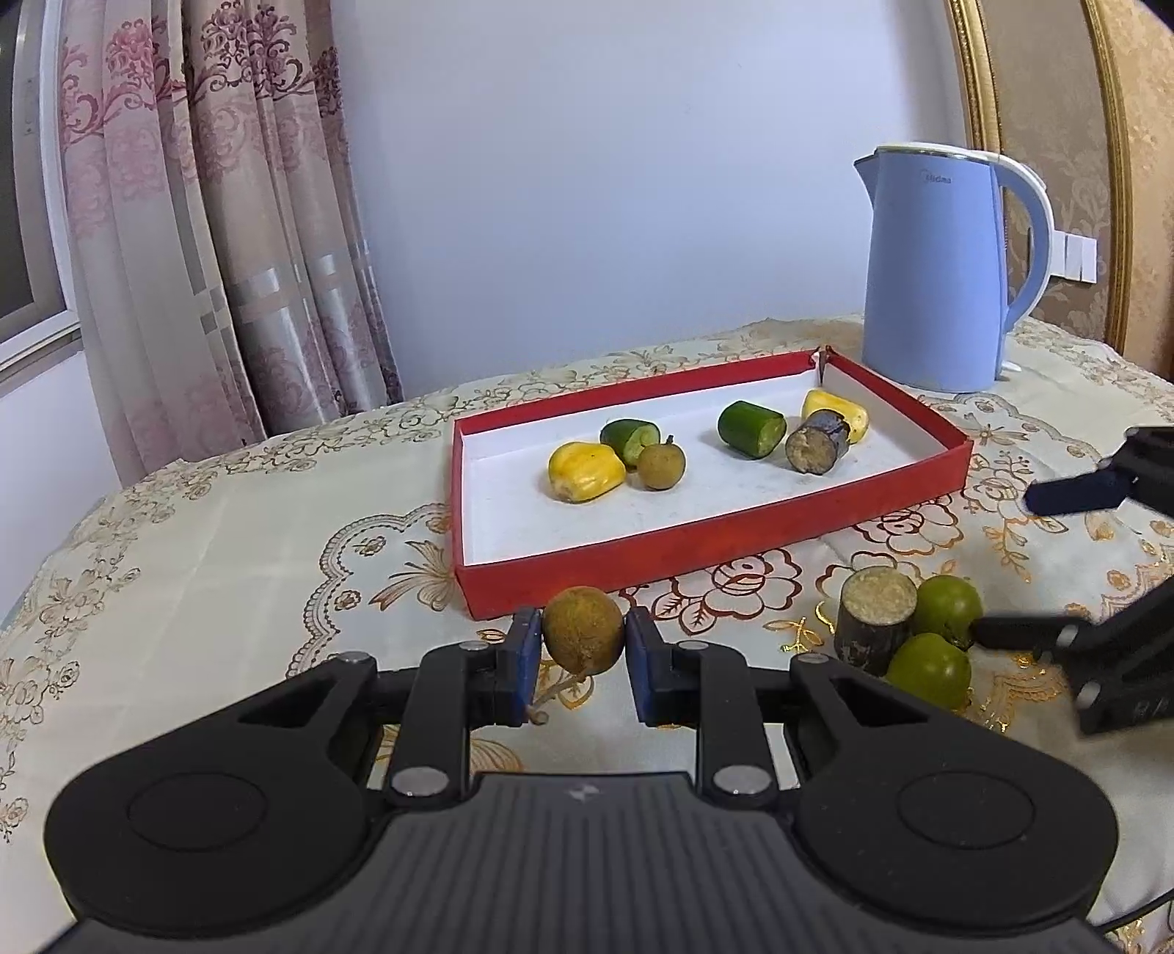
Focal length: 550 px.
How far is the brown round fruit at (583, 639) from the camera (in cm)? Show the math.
Physical size ≈ 2.2 cm
Opposite edges: (581, 586), (585, 675)
Size in pixels = √((585 − 581)² + (675 − 586)²) = 89 px
Depth = focal length × physical size ÷ size in pixels = 550 × 2.2 ÷ 89 = 13.6 cm
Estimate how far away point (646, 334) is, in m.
1.134
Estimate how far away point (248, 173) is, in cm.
61.7
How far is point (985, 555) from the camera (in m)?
0.241
